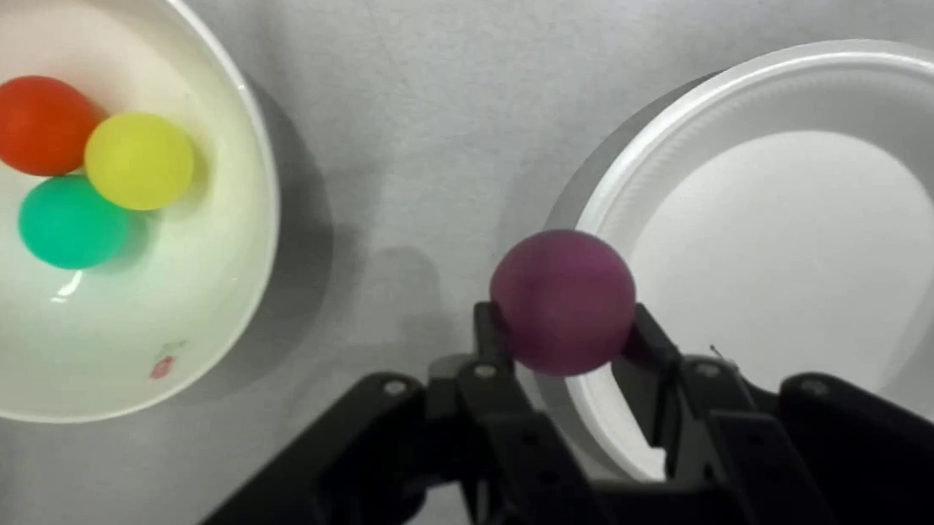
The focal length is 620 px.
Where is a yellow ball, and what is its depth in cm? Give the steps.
Position in the image: (138, 160)
Endpoints: (116, 205), (164, 117)
Size in pixels = sqrt((164 - 116)^2 + (205 - 117)^2) = 100 px
Actual size: about 4.0 cm
Depth = focal length * actual size / size in pixels = 620 * 4.0 / 100 = 24.8 cm
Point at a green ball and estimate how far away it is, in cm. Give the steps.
Position in the image: (73, 222)
Endpoints: (42, 260), (97, 194)
Size in pixels = sqrt((97 - 42)^2 + (260 - 194)^2) = 86 px
Actual size: about 3.3 cm
Depth = focal length * actual size / size in pixels = 620 * 3.3 / 86 = 23.8 cm
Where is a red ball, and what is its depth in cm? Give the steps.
Position in the image: (40, 126)
Endpoints: (15, 169), (60, 80)
Size in pixels = sqrt((60 - 15)^2 + (169 - 80)^2) = 100 px
Actual size: about 3.8 cm
Depth = focal length * actual size / size in pixels = 620 * 3.8 / 100 = 23.6 cm
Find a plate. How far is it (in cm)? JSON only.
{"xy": [795, 255], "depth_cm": 30.0}
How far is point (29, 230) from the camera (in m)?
0.24
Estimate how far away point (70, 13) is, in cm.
23.8
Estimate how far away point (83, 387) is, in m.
0.25
